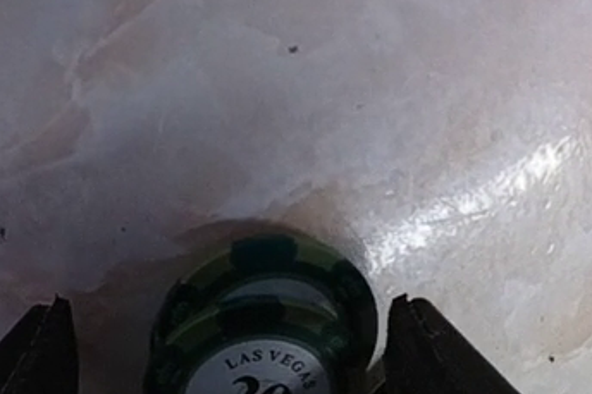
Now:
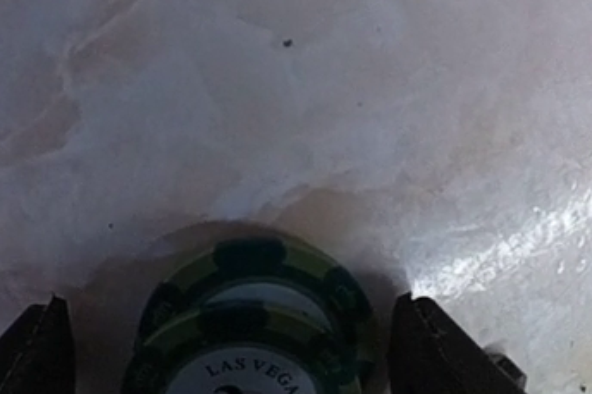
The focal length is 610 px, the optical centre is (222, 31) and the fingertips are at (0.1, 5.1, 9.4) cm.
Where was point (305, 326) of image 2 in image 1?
[317, 316]
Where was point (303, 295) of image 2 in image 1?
[313, 287]
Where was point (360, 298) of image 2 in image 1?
[363, 288]
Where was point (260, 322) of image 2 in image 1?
[277, 316]
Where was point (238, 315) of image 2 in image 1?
[255, 311]
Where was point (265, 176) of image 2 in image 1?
[273, 176]
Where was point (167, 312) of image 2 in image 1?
[185, 311]
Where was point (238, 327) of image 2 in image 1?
[255, 322]
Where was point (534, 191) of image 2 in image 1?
[511, 184]
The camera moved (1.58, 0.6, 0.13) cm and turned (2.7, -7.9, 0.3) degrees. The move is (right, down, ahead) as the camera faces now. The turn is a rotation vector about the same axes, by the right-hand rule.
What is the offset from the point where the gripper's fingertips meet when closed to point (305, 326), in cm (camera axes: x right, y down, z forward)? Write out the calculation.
In image 1: (317, 316)
Lens distortion: large, but it mostly cancels out here
Without the rotation = (317, 316) rotated by (-2.7, 7.9, -0.3) degrees = (411, 361)
Parallax in x = 411 - 305 = 106 px
Pixels from centre = 411 - 222 = 189 px
Depth = (focal length · move right - pixels from centre · move ahead) / parallax = (610 · 1.58 - 189 · 0.13) / 106 = (963.8 - 24.57) / 106 = 939.23 / 106 = 8.9 cm
Right of the camera ≈ 1.3 cm
Down from the camera ≈ 4.7 cm
Offset = (right, down, depth) - fingertips = (1.3, 4.7, 8.9) - (0.1, 5.1, 9.4) = (1.2, -0.4, -0.5) cm
Would the fingertips close on that exact spot? yes
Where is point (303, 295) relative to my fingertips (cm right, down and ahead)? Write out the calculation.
In image 1: (313, 287)
Lens distortion: large, but it mostly cancels out here
Without the rotation = (313, 287) rotated by (-2.7, 7.9, -0.3) degrees = (406, 330)
Parallax in x = 406 - 303 = 103 px
Pixels from centre = 406 - 222 = 184 px
Depth = (focal length · move right - pixels from centre · move ahead) / parallax = (610 · 1.58 - 184 · 0.13) / 103 = (963.8 - 23.92) / 103 = 939.88 / 103 = 9.1 cm
Right of the camera ≈ 1.3 cm
Down from the camera ≈ 4.2 cm
Offset = (right, down, depth) - fingertips = (1.3, 4.2, 9.1) - (0.1, 5.1, 9.4) = (1.2, -0.9, -0.3) cm
Would the fingertips close on that exact spot? yes
